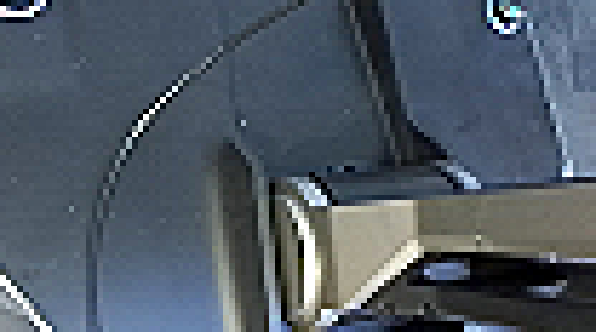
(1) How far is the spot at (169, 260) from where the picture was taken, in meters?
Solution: Roughly 0.412 meters.
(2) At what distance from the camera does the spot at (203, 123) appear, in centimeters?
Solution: Roughly 45.6 centimeters.
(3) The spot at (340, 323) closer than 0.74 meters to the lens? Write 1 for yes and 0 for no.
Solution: 1
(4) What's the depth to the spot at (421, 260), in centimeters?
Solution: Roughly 32.4 centimeters.
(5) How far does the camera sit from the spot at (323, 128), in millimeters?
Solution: Roughly 540 millimeters.
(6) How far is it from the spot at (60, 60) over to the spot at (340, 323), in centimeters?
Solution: Roughly 34.8 centimeters.
